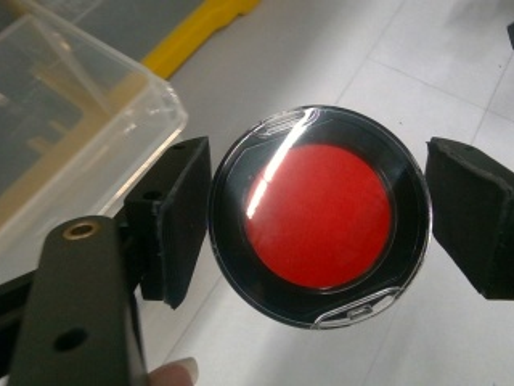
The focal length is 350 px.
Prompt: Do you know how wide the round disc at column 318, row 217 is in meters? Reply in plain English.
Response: To fit around the round disc at column 318, row 217, the fingers should spread 0.037 meters.

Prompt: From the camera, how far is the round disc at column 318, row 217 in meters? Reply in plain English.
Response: The round disc at column 318, row 217 is at a depth of 0.089 meters.

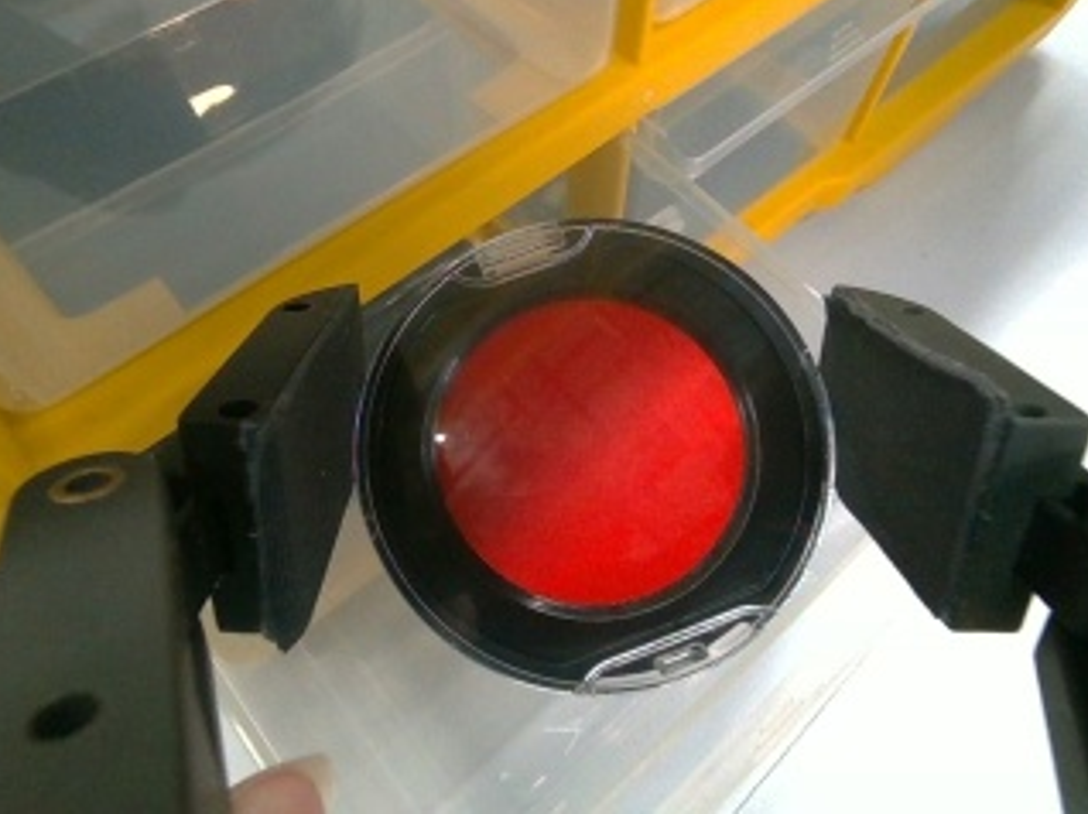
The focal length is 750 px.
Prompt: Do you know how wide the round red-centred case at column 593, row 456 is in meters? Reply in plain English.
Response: To fit around the round red-centred case at column 593, row 456, the fingers should spread 0.055 meters.

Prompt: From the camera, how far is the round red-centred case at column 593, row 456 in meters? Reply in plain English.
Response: The round red-centred case at column 593, row 456 is at a depth of 0.089 meters.

